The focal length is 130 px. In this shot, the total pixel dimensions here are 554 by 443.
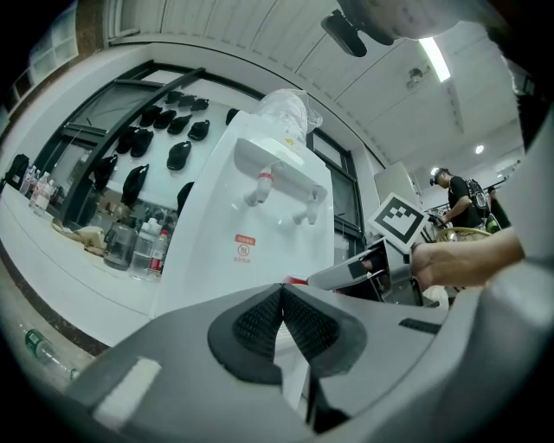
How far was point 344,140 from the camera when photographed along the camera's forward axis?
1851mm

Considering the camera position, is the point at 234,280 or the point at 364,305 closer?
the point at 364,305

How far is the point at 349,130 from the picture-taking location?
1.686 meters

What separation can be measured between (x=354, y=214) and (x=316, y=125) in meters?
1.318

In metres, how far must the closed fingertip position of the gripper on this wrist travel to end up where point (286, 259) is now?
0.129

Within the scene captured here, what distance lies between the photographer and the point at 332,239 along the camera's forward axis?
0.289 meters

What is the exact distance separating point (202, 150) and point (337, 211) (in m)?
1.391

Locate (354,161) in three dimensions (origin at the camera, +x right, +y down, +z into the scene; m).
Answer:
(1.243, -0.968, 1.879)

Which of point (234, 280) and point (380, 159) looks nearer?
point (234, 280)

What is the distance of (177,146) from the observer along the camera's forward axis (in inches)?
27.80

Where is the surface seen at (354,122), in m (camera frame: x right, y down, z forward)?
(1.281, -1.664, 1.736)

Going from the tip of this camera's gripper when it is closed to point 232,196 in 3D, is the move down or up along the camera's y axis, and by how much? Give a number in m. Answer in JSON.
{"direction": "up", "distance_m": 0.091}

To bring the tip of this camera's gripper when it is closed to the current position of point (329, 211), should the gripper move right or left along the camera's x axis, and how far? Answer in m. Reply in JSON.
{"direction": "right", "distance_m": 0.115}

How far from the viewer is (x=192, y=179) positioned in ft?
2.515

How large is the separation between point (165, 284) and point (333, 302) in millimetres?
161

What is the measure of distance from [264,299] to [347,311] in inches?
2.14

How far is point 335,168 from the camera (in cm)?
156.4

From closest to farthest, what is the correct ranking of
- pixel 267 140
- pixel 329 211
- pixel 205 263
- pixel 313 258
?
pixel 205 263
pixel 267 140
pixel 313 258
pixel 329 211

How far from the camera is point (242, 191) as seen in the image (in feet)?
0.725

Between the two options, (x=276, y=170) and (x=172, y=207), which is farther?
(x=172, y=207)

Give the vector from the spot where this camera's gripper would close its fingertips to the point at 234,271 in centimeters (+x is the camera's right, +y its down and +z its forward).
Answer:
(-7.4, 2.2, 6.9)

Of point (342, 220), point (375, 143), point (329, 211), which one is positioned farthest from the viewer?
point (375, 143)

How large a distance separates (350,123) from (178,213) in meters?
2.529

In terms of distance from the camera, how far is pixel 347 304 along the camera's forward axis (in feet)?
0.225

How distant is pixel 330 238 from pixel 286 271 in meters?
0.127

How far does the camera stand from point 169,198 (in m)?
0.669

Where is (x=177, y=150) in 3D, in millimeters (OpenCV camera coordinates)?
(-687, -469, 694)
